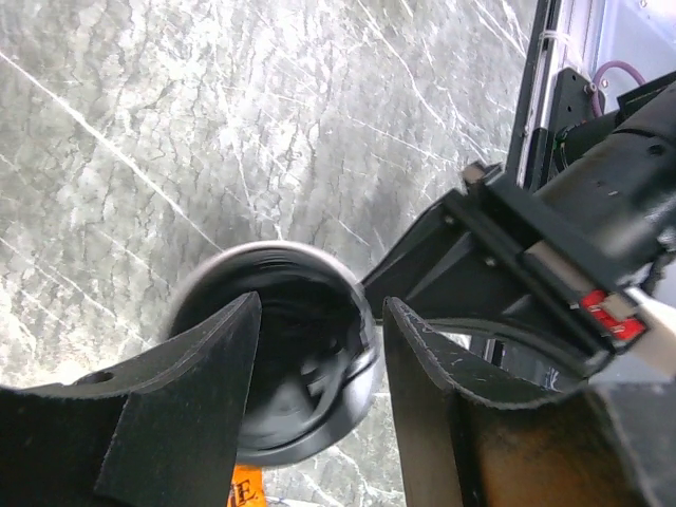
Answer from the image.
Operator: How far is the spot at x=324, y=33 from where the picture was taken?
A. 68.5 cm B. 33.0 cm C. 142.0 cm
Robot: B
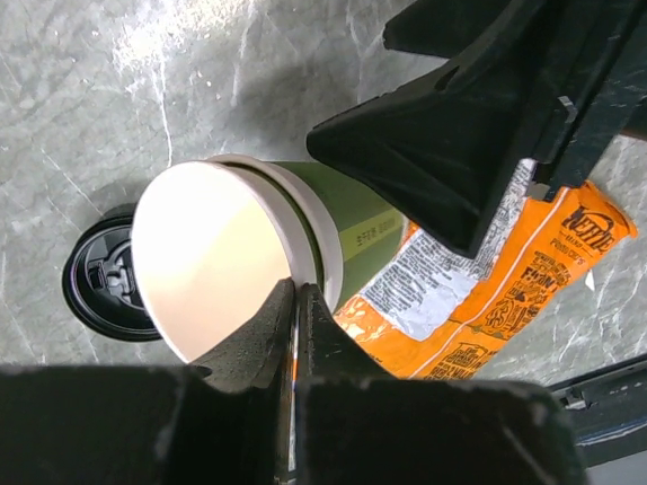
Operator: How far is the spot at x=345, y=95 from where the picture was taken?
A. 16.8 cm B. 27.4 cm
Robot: B
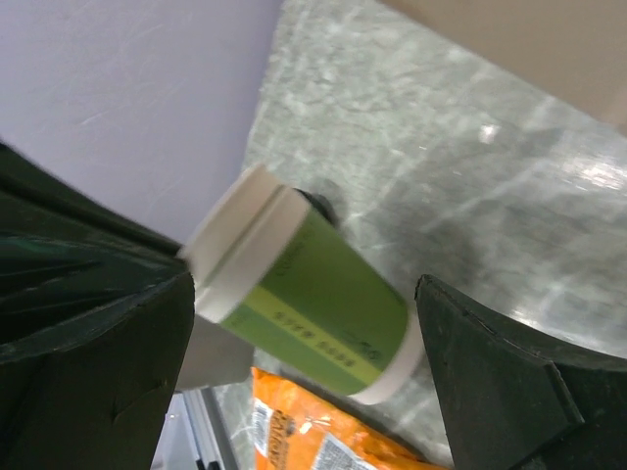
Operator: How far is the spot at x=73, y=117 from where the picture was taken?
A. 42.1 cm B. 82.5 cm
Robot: A
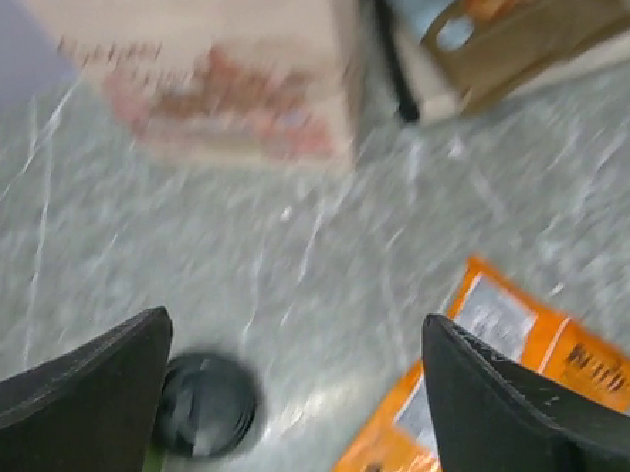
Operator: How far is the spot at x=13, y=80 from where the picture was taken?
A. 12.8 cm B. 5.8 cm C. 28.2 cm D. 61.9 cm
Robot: D
